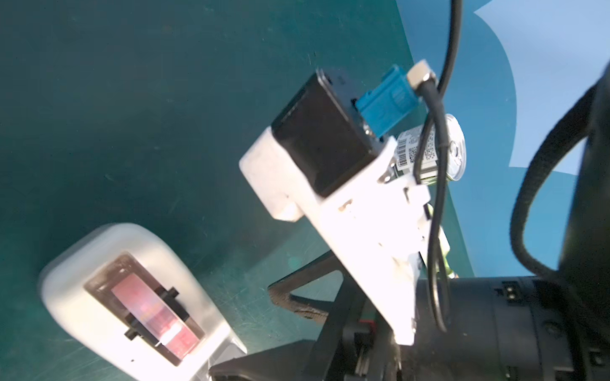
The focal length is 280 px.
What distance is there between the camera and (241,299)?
0.215 m

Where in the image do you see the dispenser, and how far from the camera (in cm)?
(94, 264), 13.2 cm

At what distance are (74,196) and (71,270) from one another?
52mm

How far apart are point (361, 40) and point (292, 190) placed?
0.310 m

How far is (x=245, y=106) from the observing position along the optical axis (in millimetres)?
237

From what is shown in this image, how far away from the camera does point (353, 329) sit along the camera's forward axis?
10.9 centimetres

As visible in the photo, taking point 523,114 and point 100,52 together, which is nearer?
point 100,52

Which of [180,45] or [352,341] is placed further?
[180,45]

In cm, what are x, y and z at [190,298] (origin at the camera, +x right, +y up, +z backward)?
(-6.2, -5.6, -15.4)

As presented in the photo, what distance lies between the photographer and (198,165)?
20.8 centimetres

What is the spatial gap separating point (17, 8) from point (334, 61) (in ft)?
0.759

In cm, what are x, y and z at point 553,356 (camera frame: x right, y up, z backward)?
(8.6, -5.3, -8.9)

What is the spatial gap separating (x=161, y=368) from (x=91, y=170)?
111 mm

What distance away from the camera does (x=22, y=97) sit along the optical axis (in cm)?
15.8

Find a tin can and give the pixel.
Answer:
[454,141]

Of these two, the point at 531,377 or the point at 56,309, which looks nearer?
the point at 531,377

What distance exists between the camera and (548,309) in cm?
9.9

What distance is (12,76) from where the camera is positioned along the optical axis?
0.157 metres

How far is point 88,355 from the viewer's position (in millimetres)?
159
